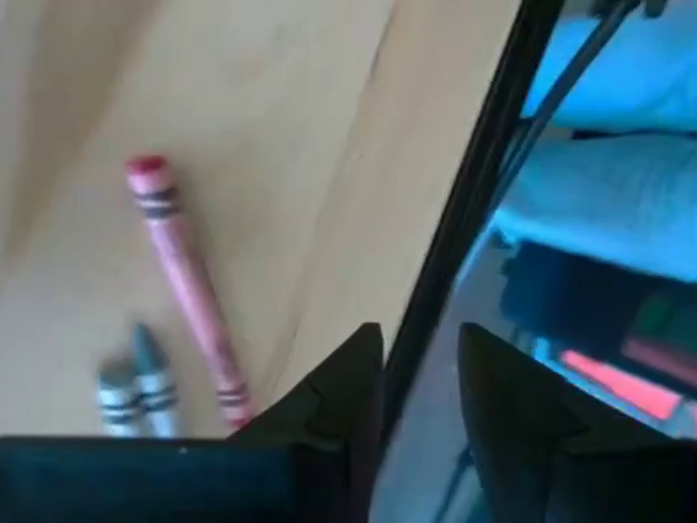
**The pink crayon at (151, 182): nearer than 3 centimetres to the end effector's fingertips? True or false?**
False

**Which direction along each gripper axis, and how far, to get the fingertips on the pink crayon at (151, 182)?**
Left by 6.6 centimetres, up by 3.5 centimetres, forward by 1.8 centimetres

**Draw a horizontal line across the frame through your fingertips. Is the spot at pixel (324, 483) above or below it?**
Below

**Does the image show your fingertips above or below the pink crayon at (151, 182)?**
Below

